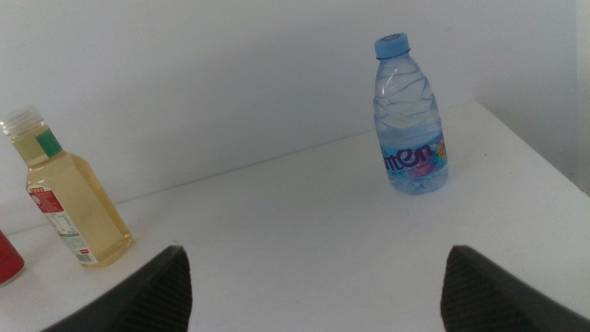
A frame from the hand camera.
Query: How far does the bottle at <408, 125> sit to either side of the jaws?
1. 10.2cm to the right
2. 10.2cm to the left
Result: 1
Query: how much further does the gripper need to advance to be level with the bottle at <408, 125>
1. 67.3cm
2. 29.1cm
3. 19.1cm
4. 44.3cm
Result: 2
